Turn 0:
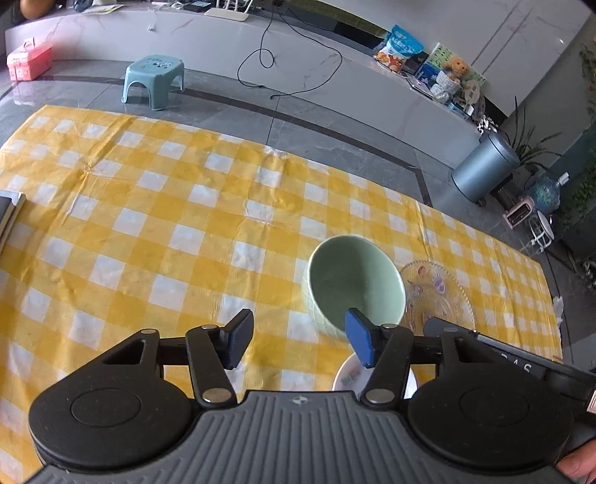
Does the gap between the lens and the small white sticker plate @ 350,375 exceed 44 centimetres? No.
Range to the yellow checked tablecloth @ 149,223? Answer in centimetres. 23.3
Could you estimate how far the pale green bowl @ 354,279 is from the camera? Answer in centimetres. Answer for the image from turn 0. 25.7
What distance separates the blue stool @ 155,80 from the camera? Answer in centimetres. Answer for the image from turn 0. 74.4
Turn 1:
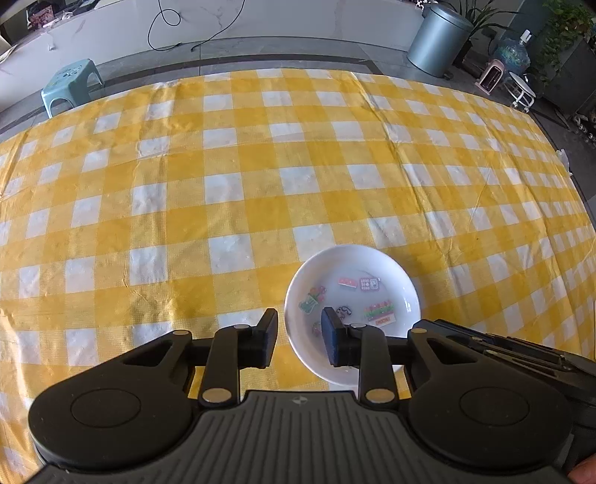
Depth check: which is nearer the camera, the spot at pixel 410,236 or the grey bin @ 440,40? spot at pixel 410,236
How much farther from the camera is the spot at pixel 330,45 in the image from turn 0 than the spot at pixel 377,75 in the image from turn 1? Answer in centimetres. 69.5
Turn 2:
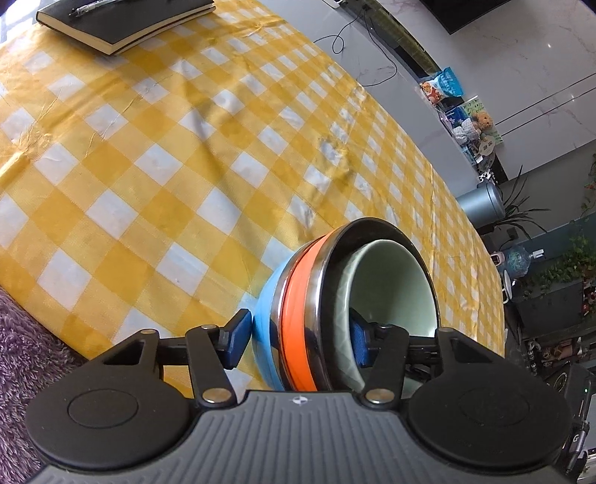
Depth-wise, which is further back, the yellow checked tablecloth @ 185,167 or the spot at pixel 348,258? yellow checked tablecloth @ 185,167
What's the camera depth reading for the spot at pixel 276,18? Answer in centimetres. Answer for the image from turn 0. 97.0
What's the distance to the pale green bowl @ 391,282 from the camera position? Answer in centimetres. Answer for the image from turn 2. 17.0
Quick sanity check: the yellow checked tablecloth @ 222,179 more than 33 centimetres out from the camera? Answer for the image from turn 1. No.
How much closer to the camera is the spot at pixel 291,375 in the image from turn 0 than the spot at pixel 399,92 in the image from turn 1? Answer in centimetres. 9.0
